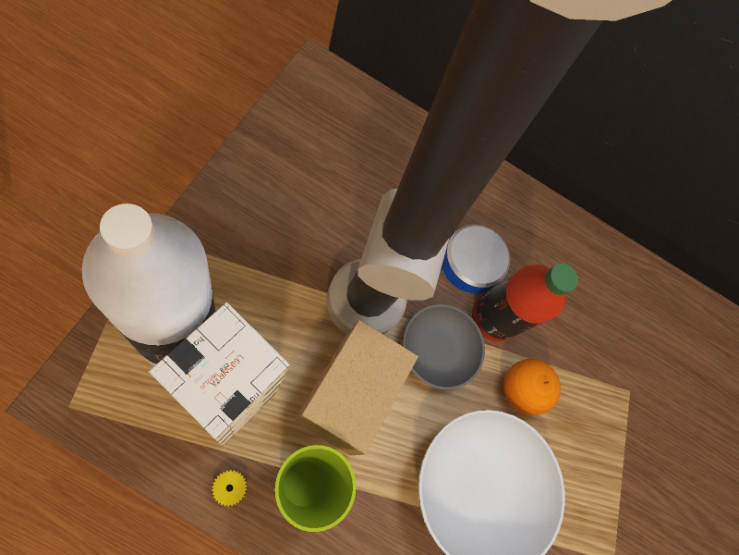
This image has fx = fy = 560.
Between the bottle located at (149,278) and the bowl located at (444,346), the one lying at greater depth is the bowl.
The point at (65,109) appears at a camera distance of 1556 millimetres.
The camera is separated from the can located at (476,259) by 708 millimetres.
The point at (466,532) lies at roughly 630 millimetres from the camera.
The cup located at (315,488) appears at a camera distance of 614 millimetres.
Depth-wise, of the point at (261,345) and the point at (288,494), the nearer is the point at (261,345).
